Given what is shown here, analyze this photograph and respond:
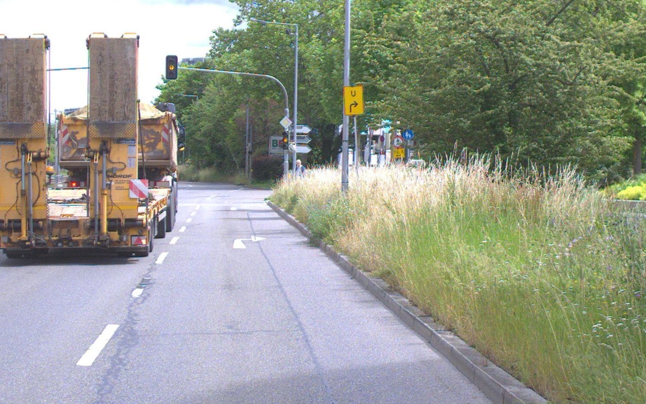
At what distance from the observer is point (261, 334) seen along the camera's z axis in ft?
44.6

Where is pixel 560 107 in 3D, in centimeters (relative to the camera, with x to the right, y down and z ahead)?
(534, -211, 3390)

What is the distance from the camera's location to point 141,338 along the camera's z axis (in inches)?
528

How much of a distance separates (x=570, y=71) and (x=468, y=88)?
85.5 inches

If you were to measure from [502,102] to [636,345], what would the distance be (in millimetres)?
24767

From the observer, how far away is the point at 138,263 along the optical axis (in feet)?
77.0

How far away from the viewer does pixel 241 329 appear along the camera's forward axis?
46.0 ft

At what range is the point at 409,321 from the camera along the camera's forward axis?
571 inches

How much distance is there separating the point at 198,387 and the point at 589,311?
2753mm

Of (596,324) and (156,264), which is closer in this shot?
(596,324)

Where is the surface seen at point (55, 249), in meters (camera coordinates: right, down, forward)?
(-4.02, 0.70, 22.58)

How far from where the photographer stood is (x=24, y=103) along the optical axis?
73.4ft

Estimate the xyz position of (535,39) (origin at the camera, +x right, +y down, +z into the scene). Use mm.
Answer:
(4719, -3582, 33440)

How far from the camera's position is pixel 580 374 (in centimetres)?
811

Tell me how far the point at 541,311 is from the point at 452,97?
22138mm

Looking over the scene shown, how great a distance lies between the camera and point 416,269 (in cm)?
1537

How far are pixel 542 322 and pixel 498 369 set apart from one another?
49 cm

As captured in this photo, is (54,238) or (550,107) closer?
(54,238)

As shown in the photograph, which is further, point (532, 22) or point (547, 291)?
point (532, 22)

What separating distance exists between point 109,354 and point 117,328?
1912 mm

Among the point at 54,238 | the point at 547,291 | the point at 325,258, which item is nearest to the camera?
the point at 547,291

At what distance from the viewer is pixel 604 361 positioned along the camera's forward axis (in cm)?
807

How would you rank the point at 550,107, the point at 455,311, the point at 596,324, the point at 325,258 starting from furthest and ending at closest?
1. the point at 550,107
2. the point at 325,258
3. the point at 455,311
4. the point at 596,324
